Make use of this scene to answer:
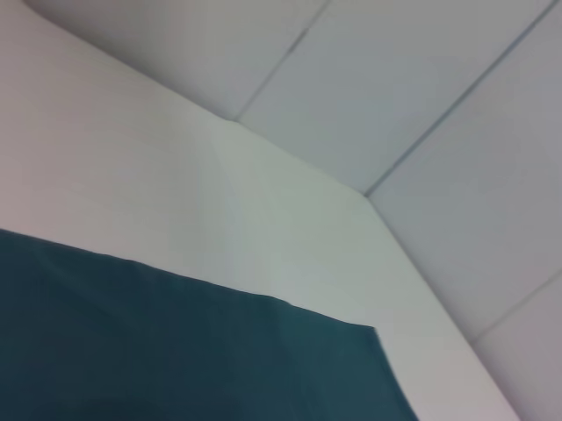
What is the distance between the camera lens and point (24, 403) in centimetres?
30.7

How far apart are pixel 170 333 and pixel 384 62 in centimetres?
72.1

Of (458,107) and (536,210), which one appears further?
(458,107)

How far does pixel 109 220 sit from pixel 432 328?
0.580m

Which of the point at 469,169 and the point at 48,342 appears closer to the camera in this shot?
the point at 48,342

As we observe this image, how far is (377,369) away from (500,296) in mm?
429

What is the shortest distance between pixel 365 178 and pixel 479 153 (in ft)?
0.771

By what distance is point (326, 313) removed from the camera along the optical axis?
2.122 feet

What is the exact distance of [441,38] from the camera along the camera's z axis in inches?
38.84

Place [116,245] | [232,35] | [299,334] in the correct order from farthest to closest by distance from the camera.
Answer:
1. [232,35]
2. [299,334]
3. [116,245]

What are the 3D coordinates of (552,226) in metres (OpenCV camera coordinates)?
(0.467, 0.021, 0.909)

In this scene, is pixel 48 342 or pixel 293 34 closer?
pixel 48 342

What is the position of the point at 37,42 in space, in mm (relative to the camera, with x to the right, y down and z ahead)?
(-292, -212, 663)

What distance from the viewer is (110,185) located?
0.537 meters

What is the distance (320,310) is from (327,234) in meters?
0.225

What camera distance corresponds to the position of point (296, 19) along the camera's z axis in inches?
34.18

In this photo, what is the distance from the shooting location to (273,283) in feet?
2.014

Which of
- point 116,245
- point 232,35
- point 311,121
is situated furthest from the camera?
point 311,121

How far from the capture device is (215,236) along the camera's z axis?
0.604m

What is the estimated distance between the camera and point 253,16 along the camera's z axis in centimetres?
83.9

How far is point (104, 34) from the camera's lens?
781 mm

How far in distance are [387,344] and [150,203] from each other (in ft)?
1.185

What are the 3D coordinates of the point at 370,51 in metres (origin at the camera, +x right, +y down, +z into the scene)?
(0.168, -0.290, 0.955)
